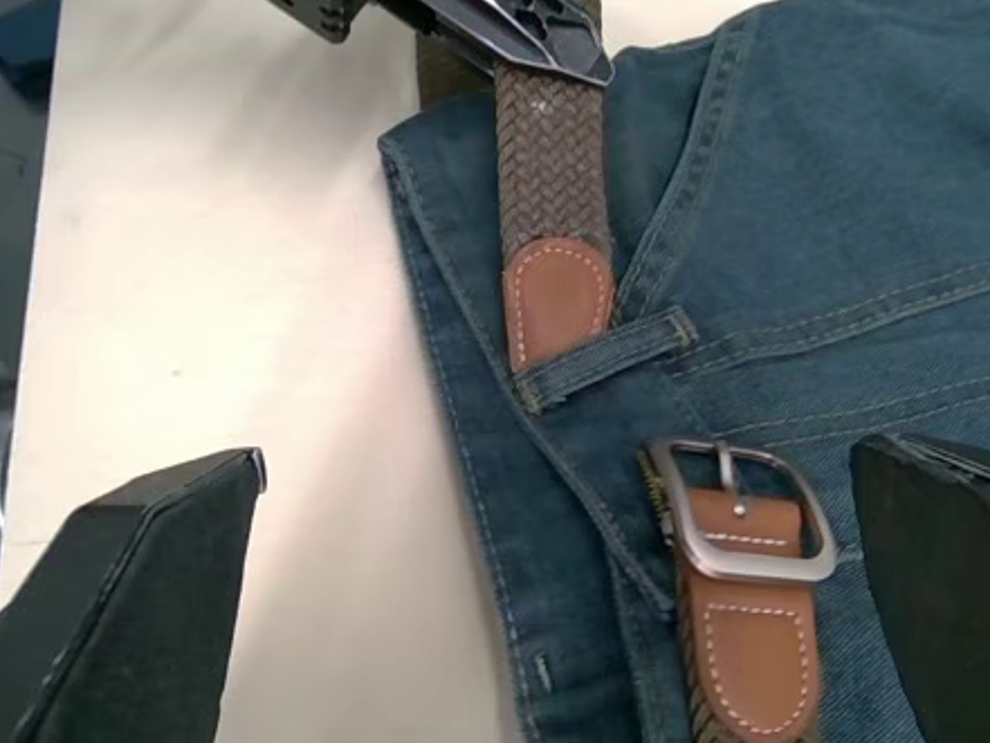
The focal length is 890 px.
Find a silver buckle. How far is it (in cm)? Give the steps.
Position in the image: (721, 564)
Edges: (670, 507), (822, 513)
Apparent size = √((822 - 670)² + (513 - 507)²) = 152 px
True size ≈ 3.6 cm
Distance = focal length × true size / apparent size = 890 × 3.6 / 152 = 21.1 cm
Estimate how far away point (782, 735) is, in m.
0.181
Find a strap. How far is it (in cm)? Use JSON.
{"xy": [746, 634], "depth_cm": 18.9}
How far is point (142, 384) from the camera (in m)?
0.257
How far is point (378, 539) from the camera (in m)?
0.229
